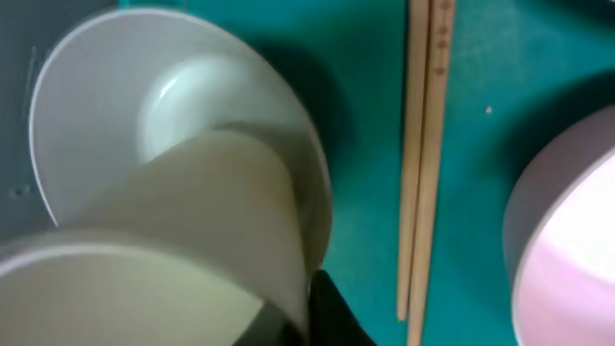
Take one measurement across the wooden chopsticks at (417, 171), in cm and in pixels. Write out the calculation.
True size ≈ 1.5 cm
Edge pixels: (402, 171), (438, 173)
Apparent size = √((438 - 402)² + (173 - 171)²) = 36 px
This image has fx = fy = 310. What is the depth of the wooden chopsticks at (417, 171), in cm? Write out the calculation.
Depth = focal length × true size / apparent size = 310 × 1.5 / 36 = 12.9 cm
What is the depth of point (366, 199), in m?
0.143
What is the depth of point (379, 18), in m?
0.119
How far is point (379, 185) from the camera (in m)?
0.140
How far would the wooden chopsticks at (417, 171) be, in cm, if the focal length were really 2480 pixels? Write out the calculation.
Depth = focal length × true size / apparent size = 2480 × 1.5 / 36 = 103.3 cm
